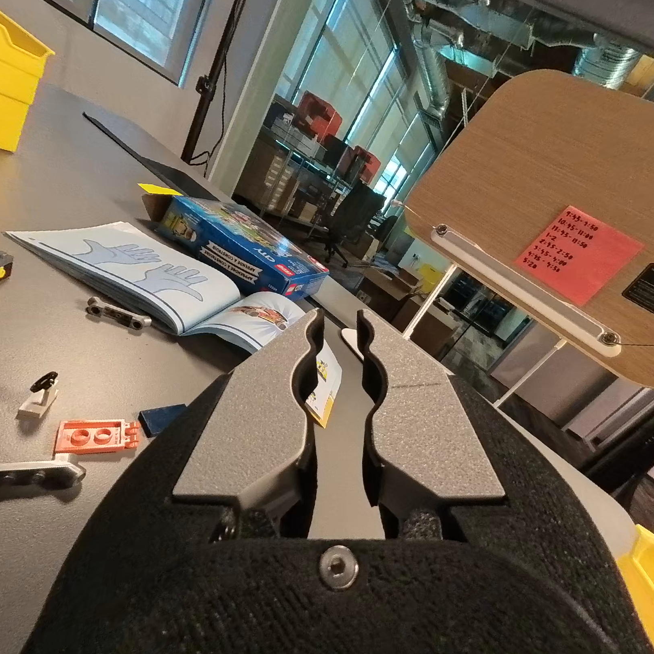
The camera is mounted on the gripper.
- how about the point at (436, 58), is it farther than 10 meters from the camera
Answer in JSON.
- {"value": false}
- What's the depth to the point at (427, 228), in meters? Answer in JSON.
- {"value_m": 0.39}
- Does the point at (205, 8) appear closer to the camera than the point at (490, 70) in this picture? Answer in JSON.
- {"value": true}
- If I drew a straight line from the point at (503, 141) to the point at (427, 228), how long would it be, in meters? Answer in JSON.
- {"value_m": 0.13}
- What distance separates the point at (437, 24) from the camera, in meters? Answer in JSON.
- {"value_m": 3.57}
